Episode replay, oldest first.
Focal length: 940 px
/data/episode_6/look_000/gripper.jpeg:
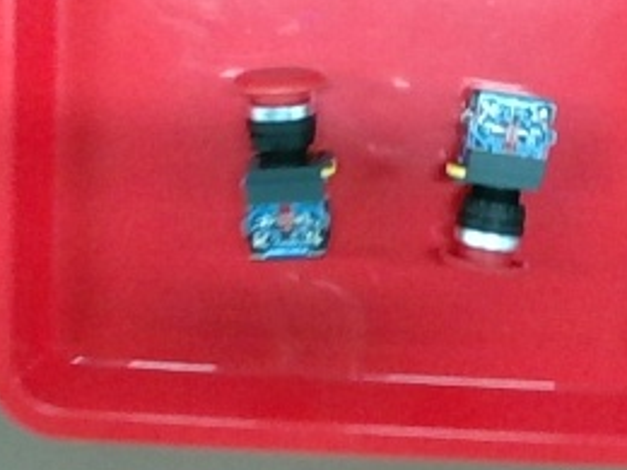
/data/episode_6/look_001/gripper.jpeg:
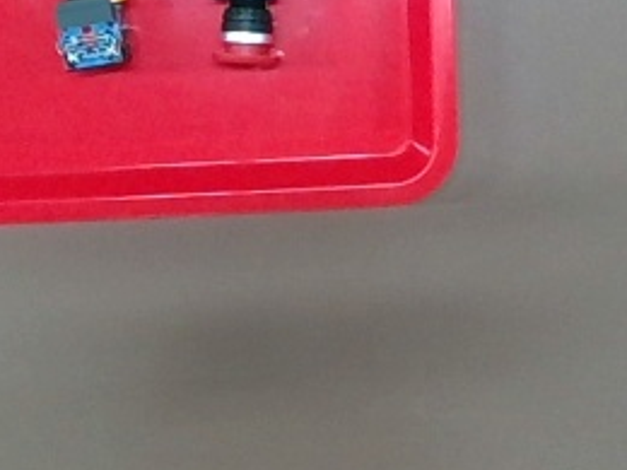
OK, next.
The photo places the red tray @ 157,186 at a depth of 54.9 centimetres.
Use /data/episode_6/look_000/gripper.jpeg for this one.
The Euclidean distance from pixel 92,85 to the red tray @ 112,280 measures 8.8 centimetres.
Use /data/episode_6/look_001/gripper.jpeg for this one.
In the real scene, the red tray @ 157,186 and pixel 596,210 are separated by 26.5 centimetres, point to point.
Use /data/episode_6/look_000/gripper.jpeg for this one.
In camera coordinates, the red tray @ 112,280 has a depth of 42.4 centimetres.
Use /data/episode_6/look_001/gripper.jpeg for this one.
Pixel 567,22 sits 54.0 centimetres from the camera.
